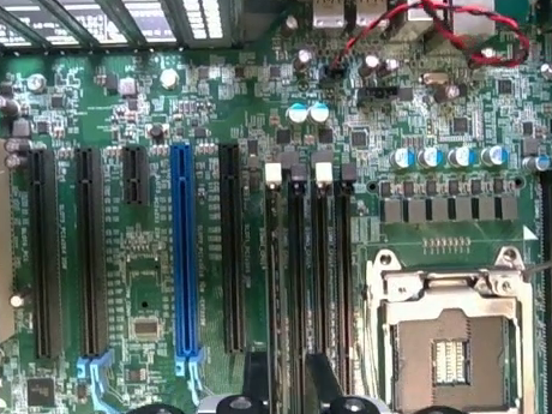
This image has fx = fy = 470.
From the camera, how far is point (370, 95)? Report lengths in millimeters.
202 millimeters

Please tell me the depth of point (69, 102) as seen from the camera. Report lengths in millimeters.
201 millimeters

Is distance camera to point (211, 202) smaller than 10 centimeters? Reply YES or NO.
NO

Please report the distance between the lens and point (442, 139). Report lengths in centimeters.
21 centimeters

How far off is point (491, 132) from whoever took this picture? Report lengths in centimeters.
21 centimeters

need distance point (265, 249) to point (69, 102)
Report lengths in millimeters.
108 millimeters

